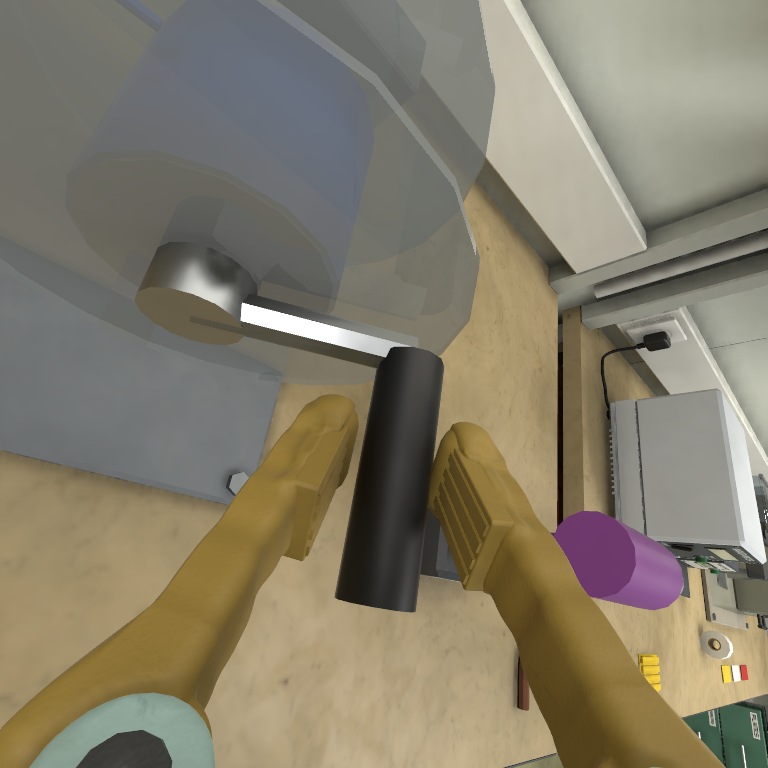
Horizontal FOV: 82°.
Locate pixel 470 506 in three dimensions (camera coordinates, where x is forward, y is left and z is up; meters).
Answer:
(0.107, -0.021, -0.030)

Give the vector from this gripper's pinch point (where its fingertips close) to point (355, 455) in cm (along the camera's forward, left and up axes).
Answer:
(26.1, 2.8, -4.4)

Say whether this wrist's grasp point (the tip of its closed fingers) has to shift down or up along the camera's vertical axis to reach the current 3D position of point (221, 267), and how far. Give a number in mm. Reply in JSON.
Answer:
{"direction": "up", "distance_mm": 54}

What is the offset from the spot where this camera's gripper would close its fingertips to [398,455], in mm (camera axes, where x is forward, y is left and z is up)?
(-11, -1, 1)

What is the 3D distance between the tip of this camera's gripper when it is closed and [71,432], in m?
0.200

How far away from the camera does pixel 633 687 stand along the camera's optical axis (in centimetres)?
6.9

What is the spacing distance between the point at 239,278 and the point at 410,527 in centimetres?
8.7

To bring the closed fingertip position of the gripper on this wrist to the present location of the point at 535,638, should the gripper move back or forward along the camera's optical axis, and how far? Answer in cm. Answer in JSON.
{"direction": "back", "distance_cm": 5.1}

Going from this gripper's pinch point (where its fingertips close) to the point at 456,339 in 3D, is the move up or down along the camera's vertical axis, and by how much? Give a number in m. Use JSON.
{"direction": "up", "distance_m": 0.076}

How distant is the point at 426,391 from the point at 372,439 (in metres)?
0.022

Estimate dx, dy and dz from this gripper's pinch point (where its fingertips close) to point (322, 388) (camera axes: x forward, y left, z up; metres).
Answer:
(0.248, 0.056, 0.017)

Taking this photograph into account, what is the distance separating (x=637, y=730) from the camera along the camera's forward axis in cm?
6.3

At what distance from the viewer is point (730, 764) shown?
1.847 m

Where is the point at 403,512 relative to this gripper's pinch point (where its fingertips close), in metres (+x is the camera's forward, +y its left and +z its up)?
(-0.017, -0.002, -0.014)

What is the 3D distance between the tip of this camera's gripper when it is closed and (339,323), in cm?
4.3

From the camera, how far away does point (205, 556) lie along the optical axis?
73 millimetres

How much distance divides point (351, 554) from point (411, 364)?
0.186ft

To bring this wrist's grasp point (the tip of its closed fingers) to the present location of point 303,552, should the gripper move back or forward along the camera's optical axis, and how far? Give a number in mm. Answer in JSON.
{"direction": "back", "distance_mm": 34}

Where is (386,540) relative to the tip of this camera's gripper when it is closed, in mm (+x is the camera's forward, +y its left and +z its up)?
(-20, 2, -20)

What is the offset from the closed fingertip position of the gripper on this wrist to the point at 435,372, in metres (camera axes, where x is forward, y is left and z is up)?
(0.003, -0.013, 0.024)
